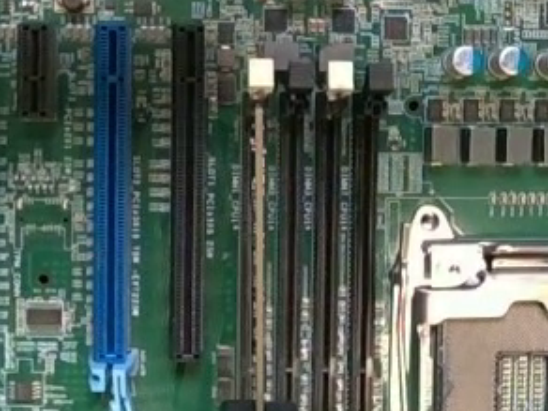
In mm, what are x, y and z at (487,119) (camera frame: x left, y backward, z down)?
(-60, -213, -25)

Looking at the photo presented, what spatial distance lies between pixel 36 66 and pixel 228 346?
0.307ft

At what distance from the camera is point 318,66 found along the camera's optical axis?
0.674ft

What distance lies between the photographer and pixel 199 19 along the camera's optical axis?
0.659 feet

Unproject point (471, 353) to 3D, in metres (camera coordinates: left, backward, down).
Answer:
(-0.055, -0.217, 0.041)

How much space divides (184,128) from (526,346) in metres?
0.114

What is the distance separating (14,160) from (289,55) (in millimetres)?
82

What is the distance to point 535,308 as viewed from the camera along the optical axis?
0.218 metres

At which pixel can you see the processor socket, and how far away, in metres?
(526, 381), 0.220 metres

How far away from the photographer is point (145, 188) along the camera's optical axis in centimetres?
20.4

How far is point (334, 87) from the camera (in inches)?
7.39

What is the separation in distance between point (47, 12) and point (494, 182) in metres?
0.134

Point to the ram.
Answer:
[258,250]

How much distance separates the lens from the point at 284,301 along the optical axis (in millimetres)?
210

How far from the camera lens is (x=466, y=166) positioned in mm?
214

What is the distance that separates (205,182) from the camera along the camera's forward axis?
20.5 centimetres
